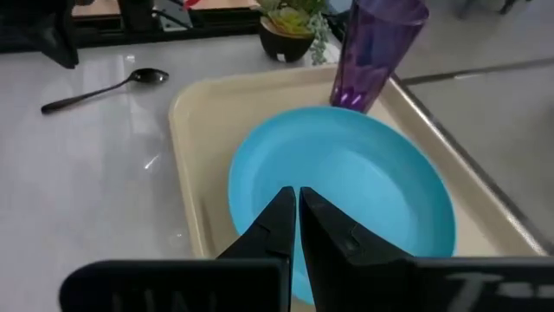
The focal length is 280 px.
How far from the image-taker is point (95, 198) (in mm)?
317

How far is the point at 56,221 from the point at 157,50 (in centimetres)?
32.6

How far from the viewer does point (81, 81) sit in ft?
1.414

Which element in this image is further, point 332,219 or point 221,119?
point 221,119

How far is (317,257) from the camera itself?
0.077m

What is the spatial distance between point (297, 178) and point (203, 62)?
28.2cm

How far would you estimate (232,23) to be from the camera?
54.2cm

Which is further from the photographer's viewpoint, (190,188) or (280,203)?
(190,188)

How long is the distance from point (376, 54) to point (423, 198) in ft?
0.607

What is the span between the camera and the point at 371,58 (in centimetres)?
35.5

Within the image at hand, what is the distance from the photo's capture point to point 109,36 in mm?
472

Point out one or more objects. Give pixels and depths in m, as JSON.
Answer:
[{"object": "dark spoon", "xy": [150, 76], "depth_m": 0.444}]

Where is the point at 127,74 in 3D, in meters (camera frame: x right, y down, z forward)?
(-0.238, -0.128, 0.451)

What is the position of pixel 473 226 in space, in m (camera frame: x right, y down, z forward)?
(0.245, 0.089, 0.345)

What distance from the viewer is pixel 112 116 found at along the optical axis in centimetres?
39.5

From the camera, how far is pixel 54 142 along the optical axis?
0.358 metres

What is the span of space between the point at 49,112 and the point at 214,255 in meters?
0.313
